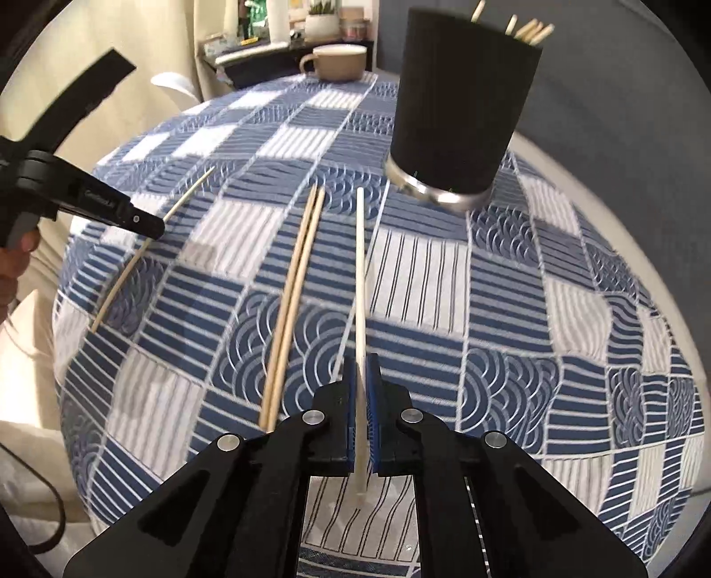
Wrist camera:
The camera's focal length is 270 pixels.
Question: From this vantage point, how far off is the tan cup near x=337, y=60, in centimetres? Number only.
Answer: 34.6

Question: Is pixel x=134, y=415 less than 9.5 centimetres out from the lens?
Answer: No.

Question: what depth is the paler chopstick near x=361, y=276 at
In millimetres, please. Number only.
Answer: 180

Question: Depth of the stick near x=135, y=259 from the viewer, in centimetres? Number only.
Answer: 18.5

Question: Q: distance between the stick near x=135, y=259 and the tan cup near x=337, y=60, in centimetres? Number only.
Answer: 44.3

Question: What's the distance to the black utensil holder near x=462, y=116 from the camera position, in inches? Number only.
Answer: 6.1

